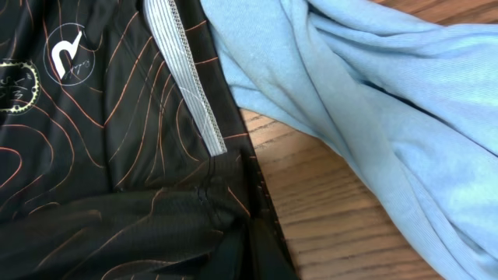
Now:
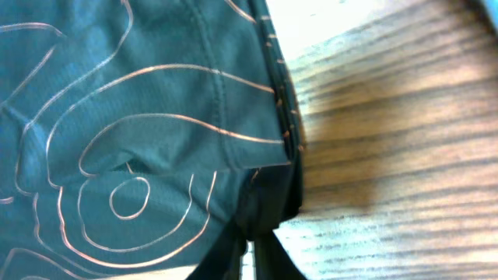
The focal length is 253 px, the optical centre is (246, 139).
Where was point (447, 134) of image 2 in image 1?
[360, 235]
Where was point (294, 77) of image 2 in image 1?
[275, 202]
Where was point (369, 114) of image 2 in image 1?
[318, 224]
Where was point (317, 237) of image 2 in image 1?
out of view
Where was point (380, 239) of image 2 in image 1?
out of view
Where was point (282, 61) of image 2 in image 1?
[267, 194]
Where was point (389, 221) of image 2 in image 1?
out of view
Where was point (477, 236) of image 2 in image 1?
out of view
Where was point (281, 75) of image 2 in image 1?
[267, 202]
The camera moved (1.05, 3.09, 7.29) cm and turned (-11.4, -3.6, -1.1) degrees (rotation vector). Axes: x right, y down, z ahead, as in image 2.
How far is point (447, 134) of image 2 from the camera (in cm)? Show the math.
Match in image 1: (360, 235)
Lens distortion: small
Corrected for the turn = (360, 235) rotated by (11.4, 3.6, 1.1) degrees = (371, 185)
Parallax in x = 371 - 447 = -76 px
Pixels from centre = 371 - 246 = 125 px
Depth = (focal length * move right - pixels from centre * move ahead) / parallax = (253 * 1.05 - 125 * 7.29) / (-76) = (265.65 - 911.25) / (-76) = -645.6 / (-76) = 8.5 cm
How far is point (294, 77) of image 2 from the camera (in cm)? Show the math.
Match in image 1: (275, 202)
Lens distortion: small
Corrected for the turn = (275, 202) rotated by (11.4, 3.6, 1.1) degrees = (289, 151)
Parallax in y = 151 - 77 = 74 px
Pixels from centre = 151 - 139 = 12 px
Depth = (focal length * move down - pixels from centre * move ahead) / parallax = (253 * 3.09 - 12 * 7.29) / 74 = (781.77 - 87.48) / 74 = 694.29 / 74 = 9.4 cm
